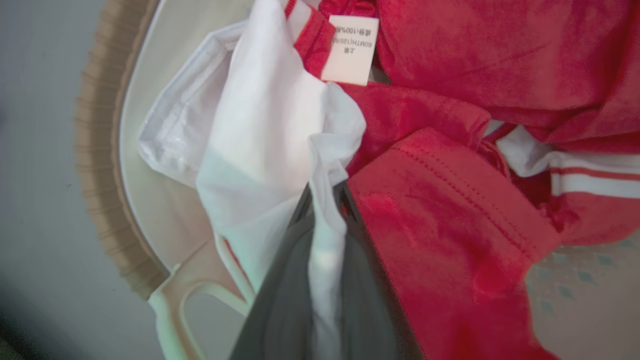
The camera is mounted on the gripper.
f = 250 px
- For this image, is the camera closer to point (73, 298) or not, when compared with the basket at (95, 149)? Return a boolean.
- False
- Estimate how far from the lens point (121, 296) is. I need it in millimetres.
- 311 millimetres
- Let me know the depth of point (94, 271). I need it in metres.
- 0.305 metres
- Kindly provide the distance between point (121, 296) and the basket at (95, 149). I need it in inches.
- 12.4 inches
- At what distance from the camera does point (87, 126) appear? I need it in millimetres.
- 97 millimetres
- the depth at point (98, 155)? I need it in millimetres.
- 100 millimetres
